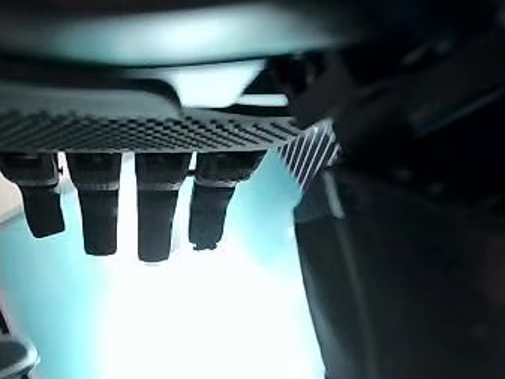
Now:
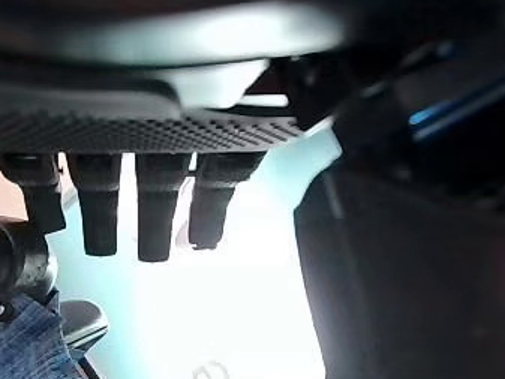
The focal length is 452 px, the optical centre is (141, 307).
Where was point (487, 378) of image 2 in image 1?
on the gripper
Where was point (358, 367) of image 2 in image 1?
on the gripper
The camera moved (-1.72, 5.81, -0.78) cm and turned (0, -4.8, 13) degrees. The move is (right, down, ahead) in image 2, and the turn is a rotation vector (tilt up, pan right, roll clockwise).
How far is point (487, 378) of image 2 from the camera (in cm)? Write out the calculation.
Same point in image 1: it moves with the camera, so can't triangulate
Depth: about 5.1 cm
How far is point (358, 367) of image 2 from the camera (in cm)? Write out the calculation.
Same point in image 1: it moves with the camera, so can't triangulate
Depth: about 6.2 cm
